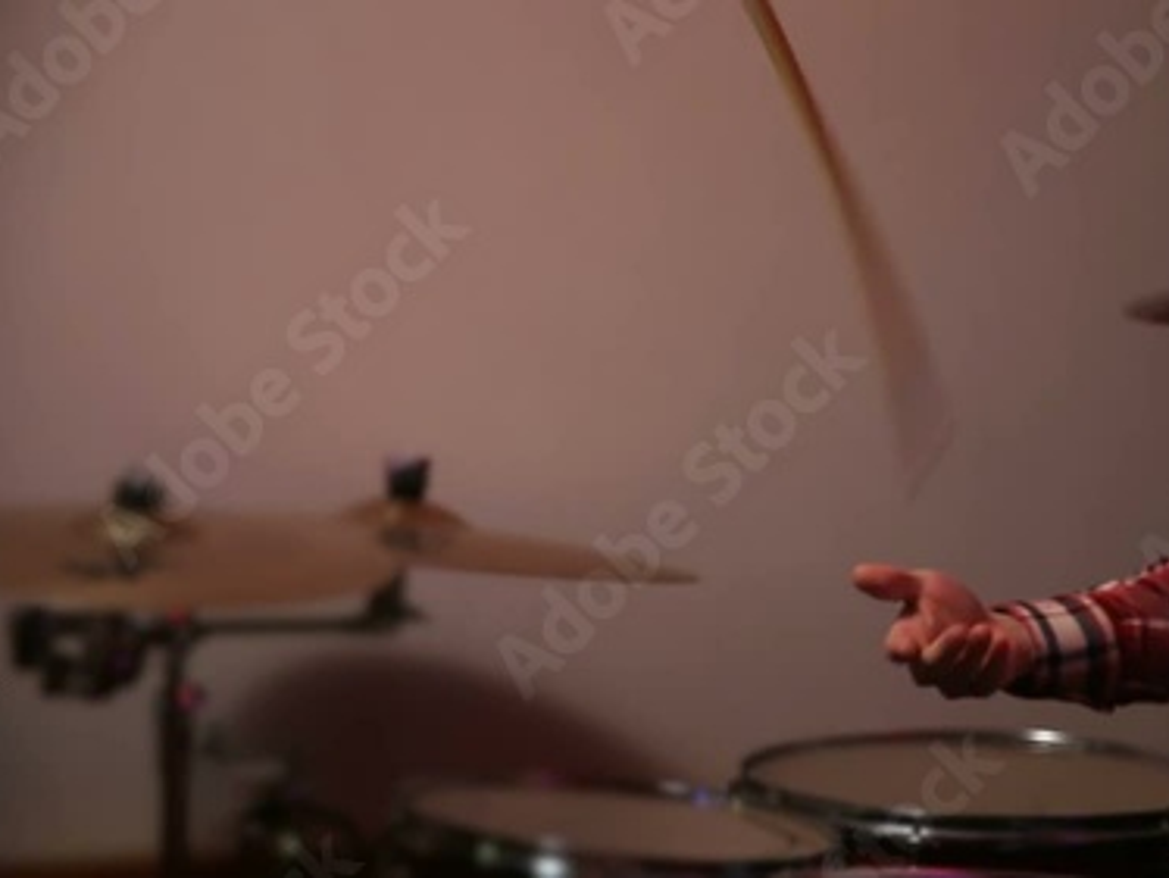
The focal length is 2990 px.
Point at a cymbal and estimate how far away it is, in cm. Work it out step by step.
Position in the image: (492, 548)
Edge pixels: (348, 517), (695, 579)
Size in pixels = sqrt((695 - 348)^2 + (579 - 517)^2) = 352 px
Real size ≈ 24.4 cm
Distance from the camera = focal length * real size / size in pixels = 2990 * 24.4 / 352 = 207.3 cm
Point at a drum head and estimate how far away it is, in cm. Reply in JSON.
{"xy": [986, 782], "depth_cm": 231.5}
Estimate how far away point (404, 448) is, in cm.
214.9
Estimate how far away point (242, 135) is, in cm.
210.9
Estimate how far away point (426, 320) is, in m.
2.165
